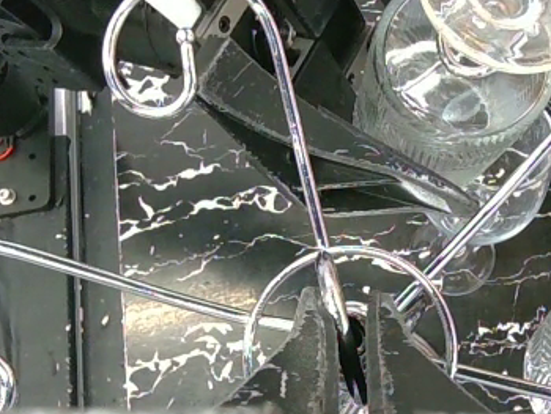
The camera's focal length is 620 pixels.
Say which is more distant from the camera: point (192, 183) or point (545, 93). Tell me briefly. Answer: From the camera's viewpoint, the farther of point (192, 183) and point (545, 93) is point (192, 183).
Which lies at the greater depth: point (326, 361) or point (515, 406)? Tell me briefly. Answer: Of point (326, 361) and point (515, 406), the more distant from the viewpoint is point (515, 406).
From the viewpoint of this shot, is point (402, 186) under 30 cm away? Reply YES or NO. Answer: YES.
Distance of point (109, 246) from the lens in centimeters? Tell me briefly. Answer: Point (109, 246) lies at roughly 54.4 cm from the camera.
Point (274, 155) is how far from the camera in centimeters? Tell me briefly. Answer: The distance between the lens and point (274, 155) is 24.3 cm.
